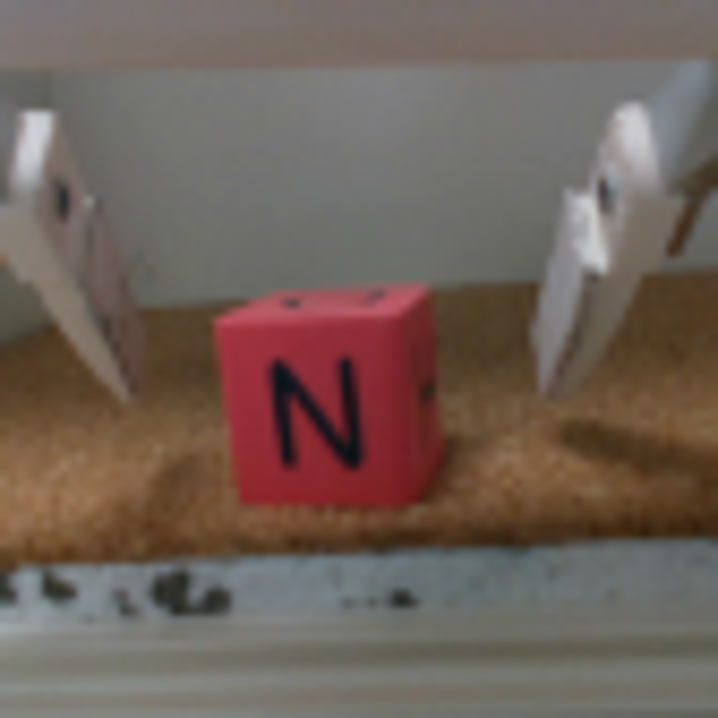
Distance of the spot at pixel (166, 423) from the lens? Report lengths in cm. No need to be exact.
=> 22 centimeters
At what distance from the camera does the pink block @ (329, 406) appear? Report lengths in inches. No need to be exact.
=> 6 inches
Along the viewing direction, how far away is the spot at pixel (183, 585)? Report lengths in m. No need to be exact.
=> 0.15 meters
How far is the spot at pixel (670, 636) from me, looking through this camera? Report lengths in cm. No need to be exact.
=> 13 centimeters
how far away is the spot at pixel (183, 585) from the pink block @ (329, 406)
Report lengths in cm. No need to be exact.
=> 4 centimeters
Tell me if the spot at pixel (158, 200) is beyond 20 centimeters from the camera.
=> Yes
